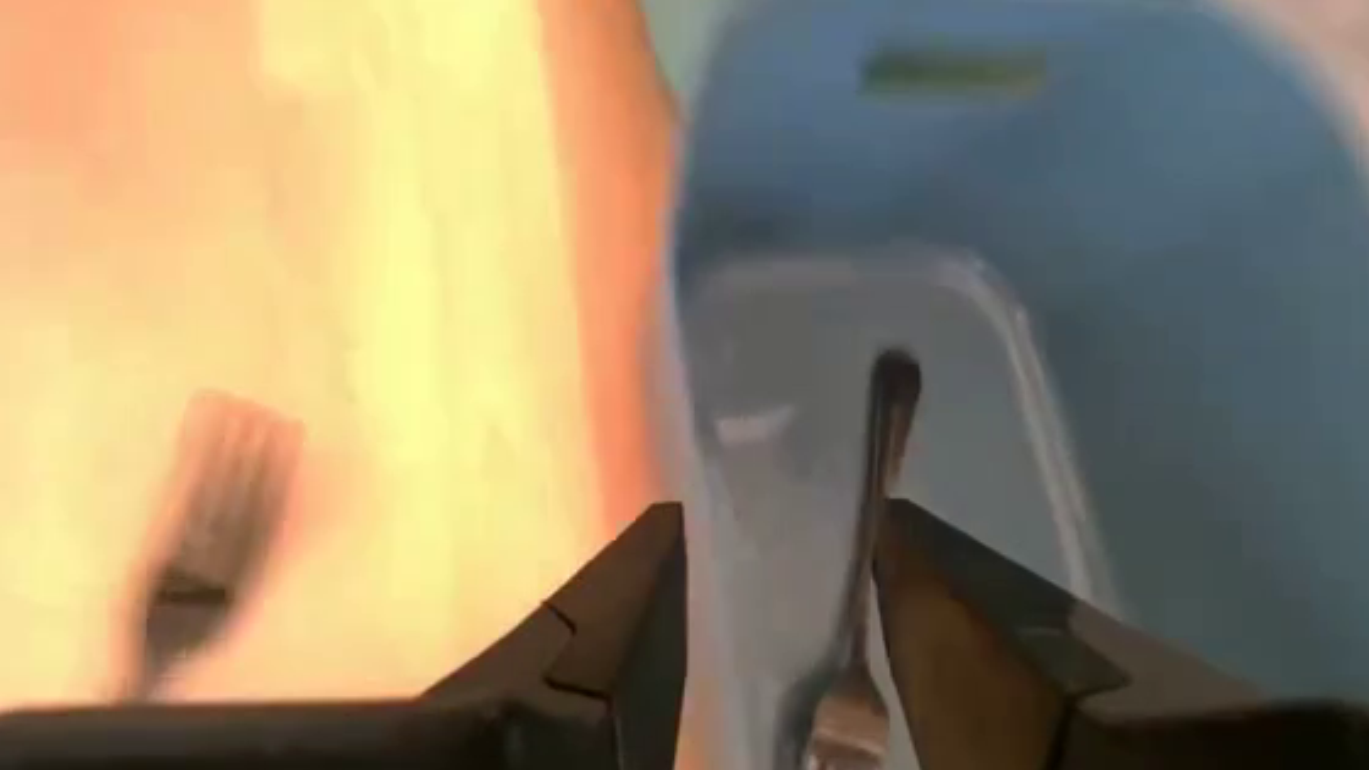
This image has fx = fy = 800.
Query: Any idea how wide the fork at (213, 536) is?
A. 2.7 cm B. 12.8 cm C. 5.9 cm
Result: A.
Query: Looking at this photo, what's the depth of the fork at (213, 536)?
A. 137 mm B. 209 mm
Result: B.
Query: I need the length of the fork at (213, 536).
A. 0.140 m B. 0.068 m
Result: B.
